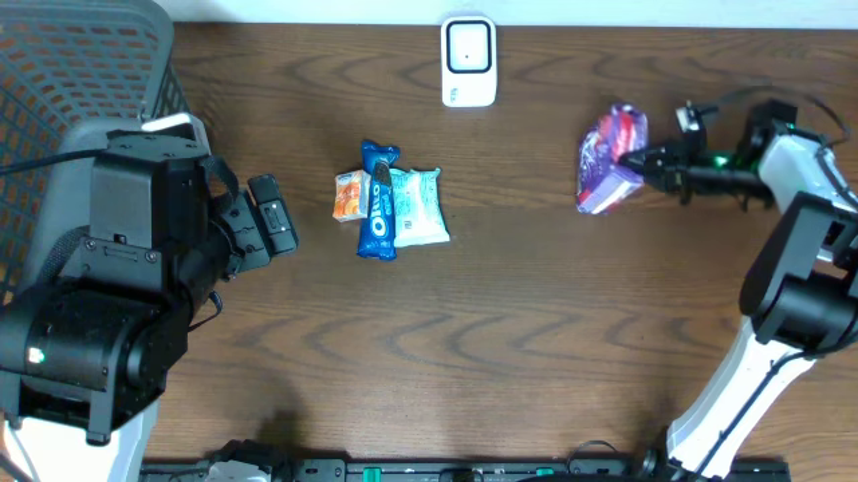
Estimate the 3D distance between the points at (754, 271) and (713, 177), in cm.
25.1
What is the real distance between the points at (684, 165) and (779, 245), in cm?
26.6
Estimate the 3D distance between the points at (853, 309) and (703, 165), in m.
0.325
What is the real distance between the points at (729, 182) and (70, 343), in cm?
77.5
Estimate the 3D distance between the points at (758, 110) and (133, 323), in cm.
81.3
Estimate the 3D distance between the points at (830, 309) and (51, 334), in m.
0.594
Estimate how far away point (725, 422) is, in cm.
63.0
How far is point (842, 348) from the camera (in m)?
0.556
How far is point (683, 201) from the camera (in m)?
0.871
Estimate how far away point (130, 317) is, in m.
0.322
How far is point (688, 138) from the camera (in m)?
0.820
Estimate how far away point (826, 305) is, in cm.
54.1
